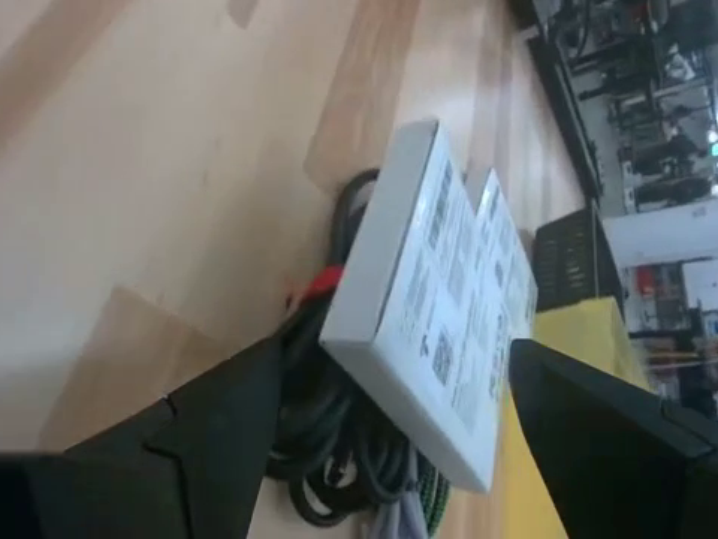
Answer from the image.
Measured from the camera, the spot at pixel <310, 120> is 18.9cm away.
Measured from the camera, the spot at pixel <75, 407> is 10.4cm away.
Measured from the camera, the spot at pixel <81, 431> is 10.4cm away.
